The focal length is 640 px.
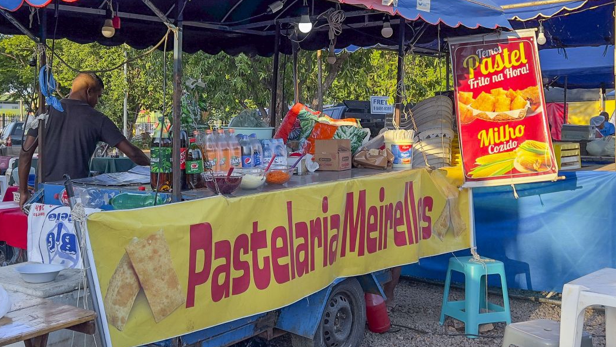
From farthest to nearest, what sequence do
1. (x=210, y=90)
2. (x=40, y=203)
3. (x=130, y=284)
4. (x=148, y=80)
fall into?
(x=148, y=80) > (x=210, y=90) > (x=40, y=203) > (x=130, y=284)

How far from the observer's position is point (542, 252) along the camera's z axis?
21.2 feet

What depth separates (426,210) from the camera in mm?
5638

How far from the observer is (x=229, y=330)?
12.7 ft

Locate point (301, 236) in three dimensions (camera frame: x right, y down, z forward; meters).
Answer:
(-0.04, 0.40, 4.12)

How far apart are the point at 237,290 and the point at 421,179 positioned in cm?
244

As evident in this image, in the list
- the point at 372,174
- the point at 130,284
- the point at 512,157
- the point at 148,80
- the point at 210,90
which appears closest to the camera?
the point at 130,284

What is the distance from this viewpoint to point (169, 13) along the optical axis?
20.8 ft

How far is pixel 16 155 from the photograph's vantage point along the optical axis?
12.6 metres

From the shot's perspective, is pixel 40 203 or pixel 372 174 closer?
pixel 40 203

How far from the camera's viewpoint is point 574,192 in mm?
6318

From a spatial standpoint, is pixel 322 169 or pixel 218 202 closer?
pixel 218 202

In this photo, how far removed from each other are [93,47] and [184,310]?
17.7 m

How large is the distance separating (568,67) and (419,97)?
3035mm

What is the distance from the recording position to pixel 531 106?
6100 mm

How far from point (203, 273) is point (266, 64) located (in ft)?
32.6

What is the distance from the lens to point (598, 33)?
921 centimetres

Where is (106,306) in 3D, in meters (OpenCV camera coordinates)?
(-0.92, 0.61, 2.89)

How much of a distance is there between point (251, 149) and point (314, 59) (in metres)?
9.73

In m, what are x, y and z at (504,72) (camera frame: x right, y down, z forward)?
(1.87, -0.97, 6.27)

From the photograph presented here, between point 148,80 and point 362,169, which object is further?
point 148,80

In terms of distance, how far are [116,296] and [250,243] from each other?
3.29ft

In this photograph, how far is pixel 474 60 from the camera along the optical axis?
6.36 m
